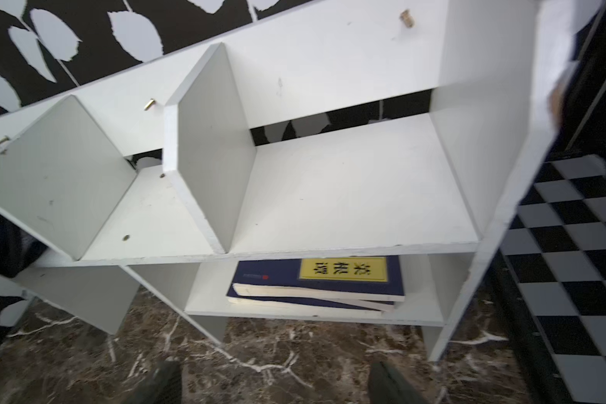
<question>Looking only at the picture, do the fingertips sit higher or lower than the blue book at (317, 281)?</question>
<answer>lower</answer>
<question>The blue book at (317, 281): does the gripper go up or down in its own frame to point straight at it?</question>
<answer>down</answer>
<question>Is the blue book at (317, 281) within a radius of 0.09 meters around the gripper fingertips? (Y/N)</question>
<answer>N</answer>
